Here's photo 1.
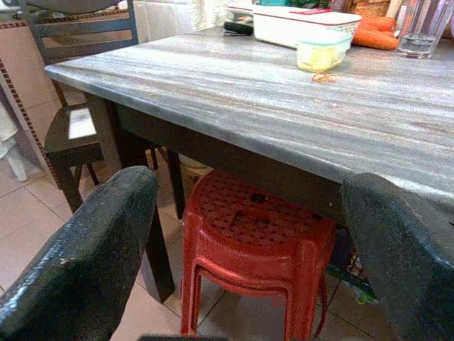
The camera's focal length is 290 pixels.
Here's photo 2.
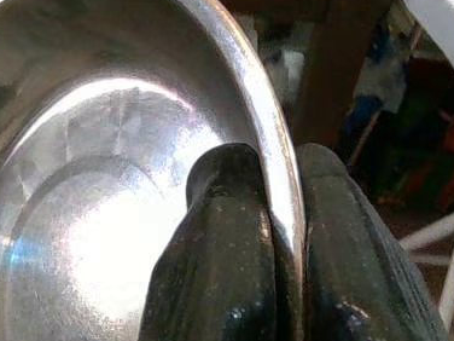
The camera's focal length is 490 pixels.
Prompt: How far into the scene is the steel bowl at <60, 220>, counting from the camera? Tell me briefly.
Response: 16.0 centimeters from the camera.

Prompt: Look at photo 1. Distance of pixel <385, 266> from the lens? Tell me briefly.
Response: It's roughly 7.7 centimeters from the lens.

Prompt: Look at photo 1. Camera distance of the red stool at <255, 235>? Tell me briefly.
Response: Close to 50.3 centimeters.

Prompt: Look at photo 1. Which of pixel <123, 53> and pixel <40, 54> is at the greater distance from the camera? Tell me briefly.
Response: Pixel <40, 54>, I'd say.

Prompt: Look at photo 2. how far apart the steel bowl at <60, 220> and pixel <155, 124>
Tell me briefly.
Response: Looks like 4.7 centimeters.

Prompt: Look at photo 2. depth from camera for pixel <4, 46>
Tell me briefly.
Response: Approximately 14.9 centimeters.

